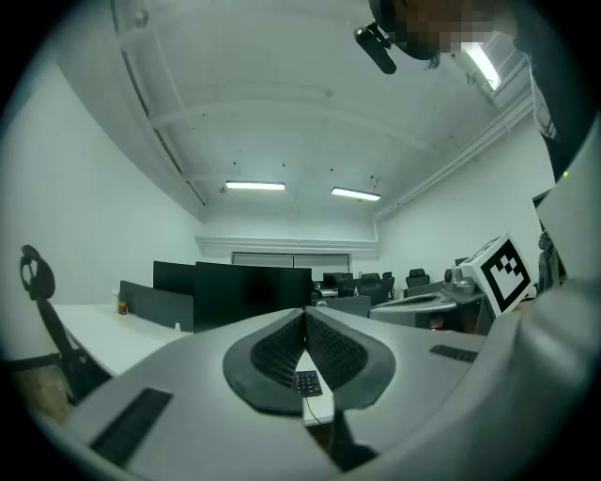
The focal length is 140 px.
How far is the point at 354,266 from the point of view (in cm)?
397.5

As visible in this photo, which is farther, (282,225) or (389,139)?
(282,225)

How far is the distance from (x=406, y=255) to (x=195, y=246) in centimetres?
544.9

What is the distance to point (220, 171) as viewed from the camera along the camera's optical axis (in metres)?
2.900

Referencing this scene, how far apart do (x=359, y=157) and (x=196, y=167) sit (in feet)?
12.045

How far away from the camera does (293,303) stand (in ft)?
2.396

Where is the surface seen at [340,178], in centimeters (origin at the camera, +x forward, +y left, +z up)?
(326.2, -94.4, 143.2)

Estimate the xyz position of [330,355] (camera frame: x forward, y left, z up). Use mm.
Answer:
(72, -18, -74)

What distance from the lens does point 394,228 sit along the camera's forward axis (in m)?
3.494

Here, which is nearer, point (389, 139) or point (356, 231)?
point (389, 139)

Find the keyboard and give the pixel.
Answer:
(308, 382)

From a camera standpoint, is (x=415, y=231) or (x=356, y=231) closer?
(x=415, y=231)

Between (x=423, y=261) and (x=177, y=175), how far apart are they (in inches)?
231.47

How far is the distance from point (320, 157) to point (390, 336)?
10.402ft

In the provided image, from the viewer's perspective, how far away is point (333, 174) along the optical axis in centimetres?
313.6

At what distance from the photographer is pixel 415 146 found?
2093 millimetres

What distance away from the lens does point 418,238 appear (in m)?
2.801

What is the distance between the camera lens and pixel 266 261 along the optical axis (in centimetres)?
388.7
